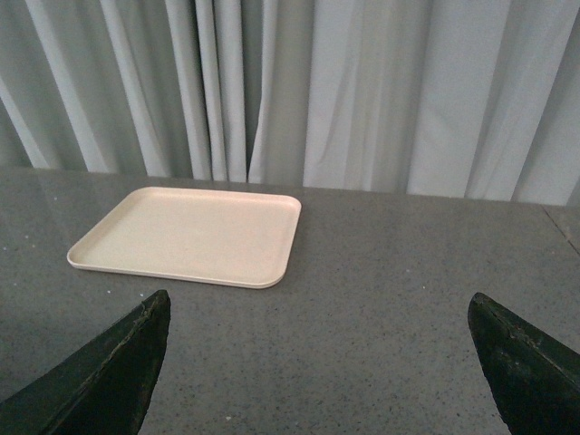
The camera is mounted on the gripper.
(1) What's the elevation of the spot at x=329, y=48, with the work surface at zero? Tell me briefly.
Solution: Relative to the work surface, the height of the spot at x=329, y=48 is 24.7 cm.
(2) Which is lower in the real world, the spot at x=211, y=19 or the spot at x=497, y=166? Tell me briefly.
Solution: Of the spot at x=211, y=19 and the spot at x=497, y=166, the spot at x=497, y=166 is lower.
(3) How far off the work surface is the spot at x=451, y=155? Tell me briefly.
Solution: Relative to the work surface, the height of the spot at x=451, y=155 is 9.1 cm.
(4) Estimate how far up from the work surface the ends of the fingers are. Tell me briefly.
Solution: The tool tip's height over the work surface is 24.2 cm.
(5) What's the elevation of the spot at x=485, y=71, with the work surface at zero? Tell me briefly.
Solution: Measured up from the work surface, the spot at x=485, y=71 is at 22.3 cm.
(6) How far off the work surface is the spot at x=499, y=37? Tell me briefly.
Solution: Measured up from the work surface, the spot at x=499, y=37 is at 26.6 cm.
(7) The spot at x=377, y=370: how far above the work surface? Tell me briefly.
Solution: The spot at x=377, y=370 is 0.0 cm above the work surface.
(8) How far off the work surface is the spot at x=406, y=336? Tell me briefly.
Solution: The spot at x=406, y=336 is 0.0 cm above the work surface.
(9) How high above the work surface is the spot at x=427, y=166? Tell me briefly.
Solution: Measured up from the work surface, the spot at x=427, y=166 is at 6.6 cm.
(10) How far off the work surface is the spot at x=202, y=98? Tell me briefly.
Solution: Measured up from the work surface, the spot at x=202, y=98 is at 15.9 cm.
